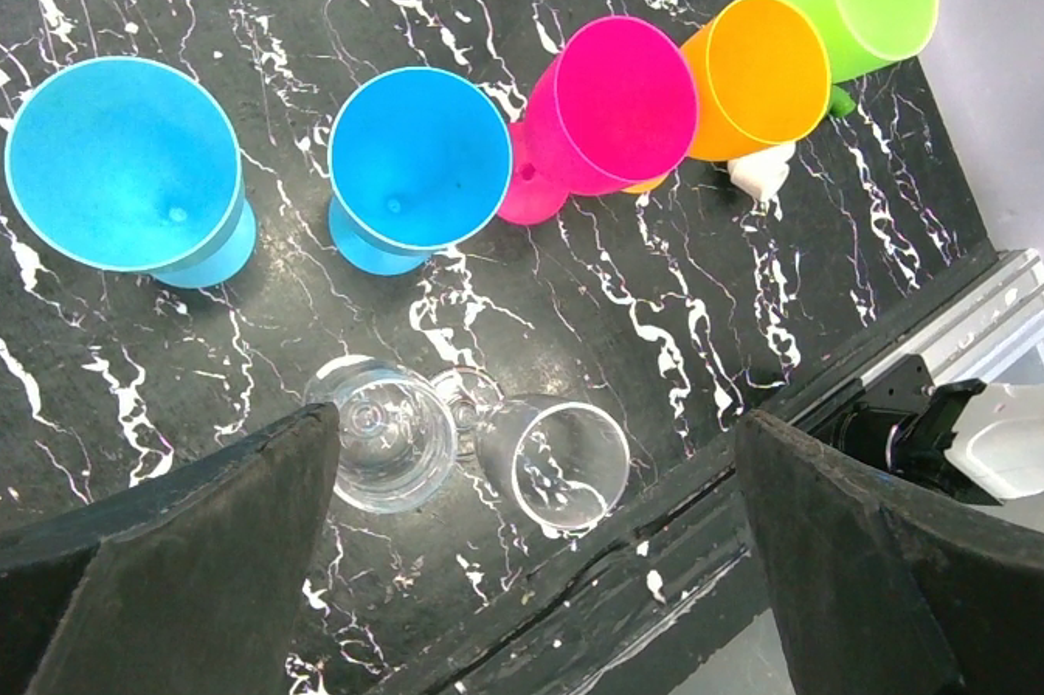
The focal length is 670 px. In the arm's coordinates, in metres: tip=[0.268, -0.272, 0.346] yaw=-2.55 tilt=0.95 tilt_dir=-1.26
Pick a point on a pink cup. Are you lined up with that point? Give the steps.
Pink cup: pixel (604, 132)
Where the gripper would land if lowered vertically: (411, 389)
Gap right in the image: about 0.129 m
Gap up in the image: about 0.152 m
Image right, in the arm's axes = (cos(yaw), sin(yaw)) = (cos(-2.55), sin(-2.55)) = (-0.830, -0.558)
Image up, in the arm's axes = (-sin(yaw), cos(yaw)) = (0.558, -0.830)
Move = gap right * image right + gap up * image up = 0.129 * (-0.830, -0.558) + 0.152 * (0.558, -0.830) = (-0.022, -0.198) m
Target = tip + move = (0.268, -0.272) + (-0.022, -0.198) = (0.246, -0.470) m
Length of the move = sqrt((-0.022)^2 + (-0.198)^2) = 0.199 m
Lined up (within 0.02 m)? 0.199 >= 0.02, so no
